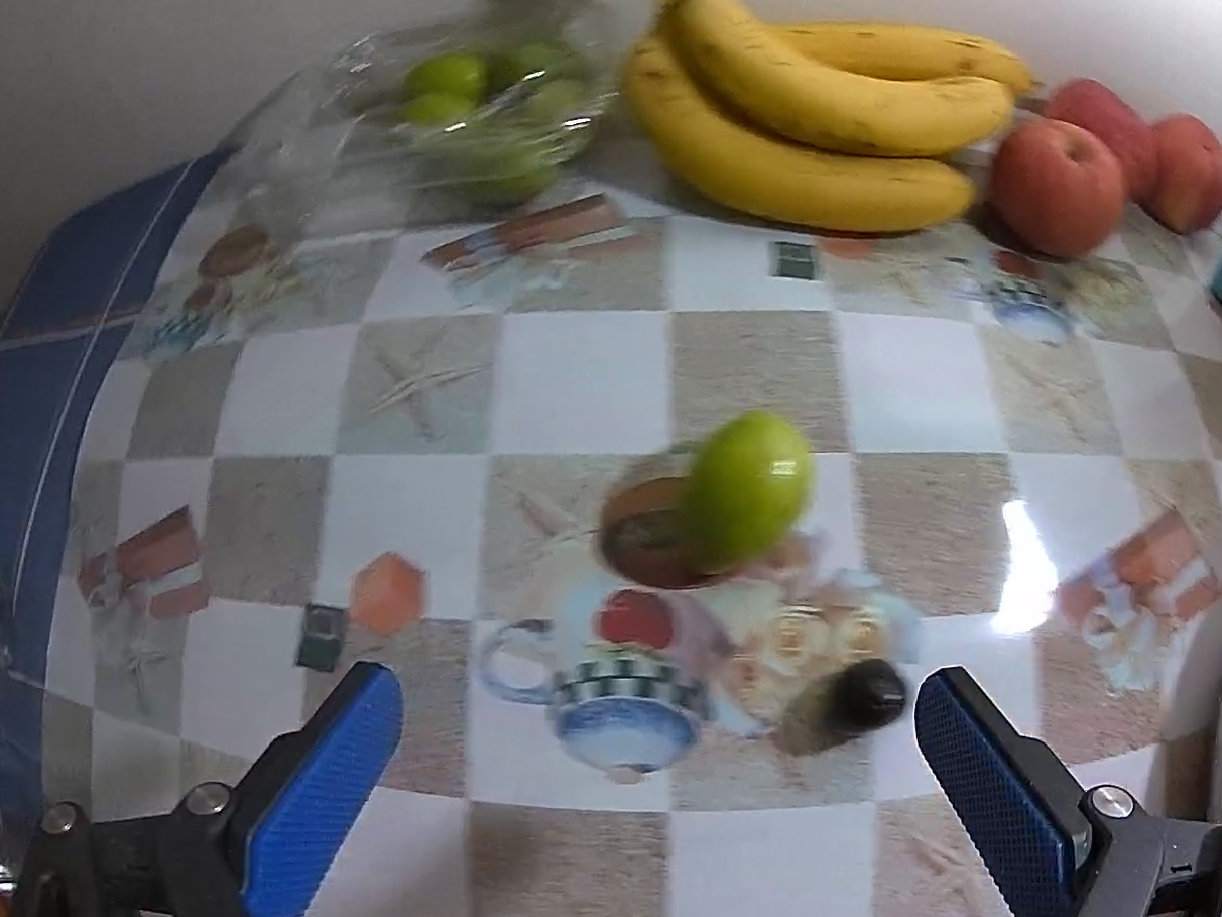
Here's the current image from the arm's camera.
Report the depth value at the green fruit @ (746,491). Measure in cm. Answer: Around 18.2 centimetres.
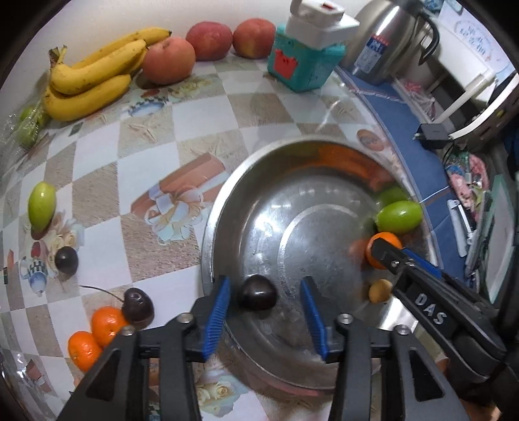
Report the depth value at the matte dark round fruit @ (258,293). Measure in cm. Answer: Around 13.7 centimetres.
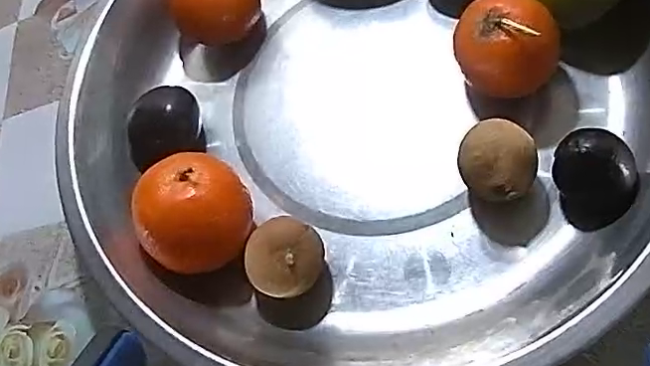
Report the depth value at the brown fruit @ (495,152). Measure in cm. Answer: Around 18.5 centimetres.
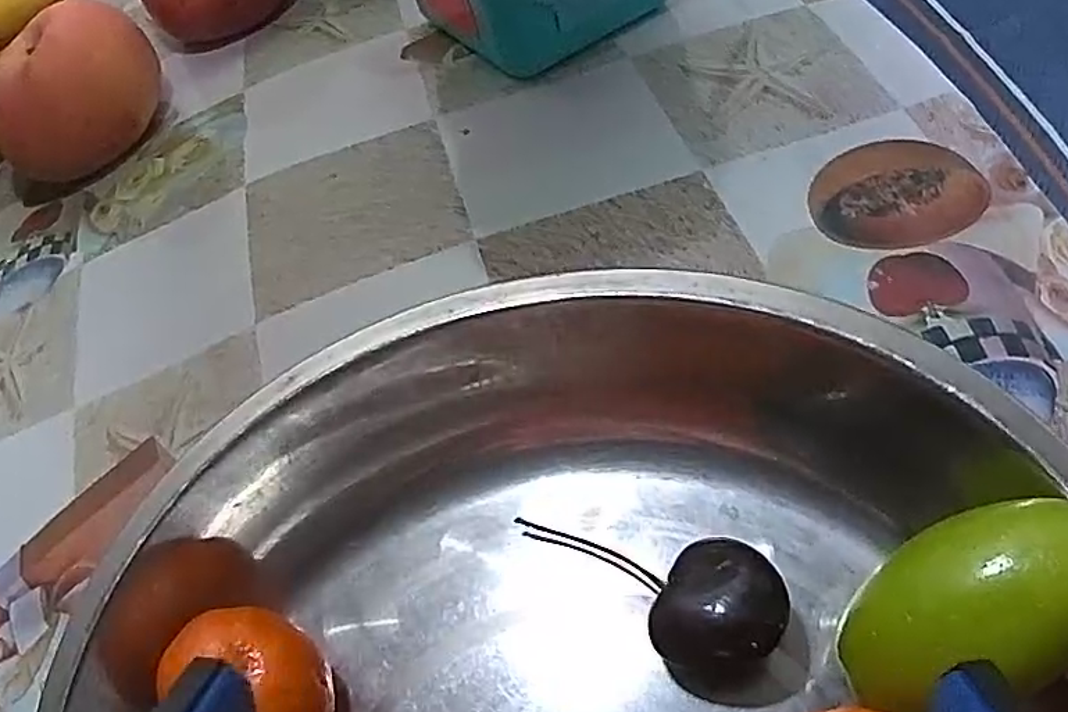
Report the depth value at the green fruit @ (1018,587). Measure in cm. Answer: Around 12.6 centimetres.
